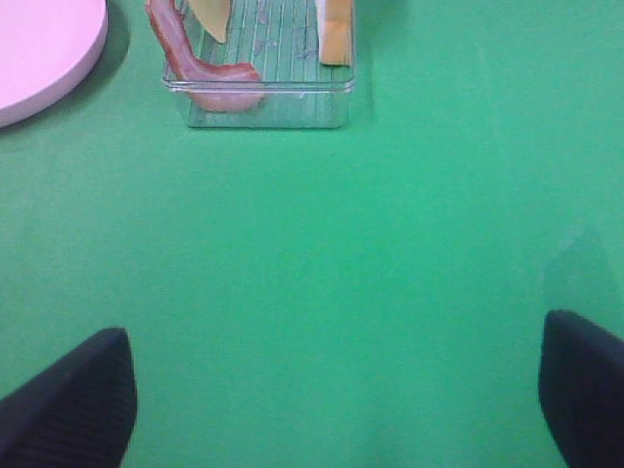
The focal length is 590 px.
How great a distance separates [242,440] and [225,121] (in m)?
0.226

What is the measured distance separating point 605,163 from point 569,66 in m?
0.099

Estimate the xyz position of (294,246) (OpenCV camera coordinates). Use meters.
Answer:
(-0.011, 0.008, 0.381)

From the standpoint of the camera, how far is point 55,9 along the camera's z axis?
1.643 ft

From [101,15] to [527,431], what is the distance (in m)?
0.424

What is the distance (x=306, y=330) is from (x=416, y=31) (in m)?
0.283

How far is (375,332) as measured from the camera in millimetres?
349

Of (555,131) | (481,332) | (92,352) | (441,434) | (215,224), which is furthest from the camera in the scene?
(555,131)

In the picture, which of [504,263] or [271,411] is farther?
[504,263]

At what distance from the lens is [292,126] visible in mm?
434

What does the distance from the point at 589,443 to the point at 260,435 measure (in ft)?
0.790

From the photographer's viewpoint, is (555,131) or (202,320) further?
(555,131)

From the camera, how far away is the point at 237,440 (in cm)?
32.0

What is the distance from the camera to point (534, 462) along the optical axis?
30.9cm

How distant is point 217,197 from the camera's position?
40.3 cm

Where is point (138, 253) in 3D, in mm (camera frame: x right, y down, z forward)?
(-111, 13, 381)

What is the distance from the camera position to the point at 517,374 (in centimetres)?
33.4

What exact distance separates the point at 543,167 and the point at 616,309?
110 millimetres

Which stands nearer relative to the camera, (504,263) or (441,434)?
(441,434)

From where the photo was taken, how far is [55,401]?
0.300ft

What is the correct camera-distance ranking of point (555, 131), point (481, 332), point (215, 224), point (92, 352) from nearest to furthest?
point (92, 352) → point (481, 332) → point (215, 224) → point (555, 131)

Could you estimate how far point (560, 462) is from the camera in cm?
30.9

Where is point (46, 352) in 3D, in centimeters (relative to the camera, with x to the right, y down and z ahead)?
(-15.3, 6.8, 34.8)
